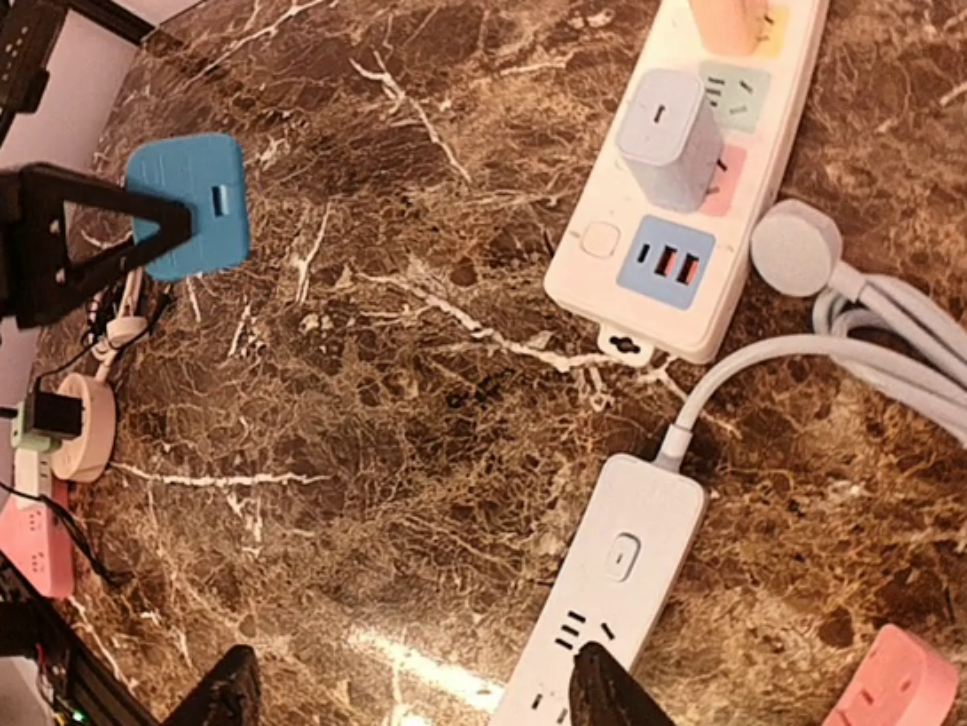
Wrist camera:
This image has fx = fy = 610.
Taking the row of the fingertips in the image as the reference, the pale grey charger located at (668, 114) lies above it.
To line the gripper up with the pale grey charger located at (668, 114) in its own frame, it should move 9.2 cm to the right and 8.6 cm up.
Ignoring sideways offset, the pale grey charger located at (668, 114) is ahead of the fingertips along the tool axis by 15.5 cm.
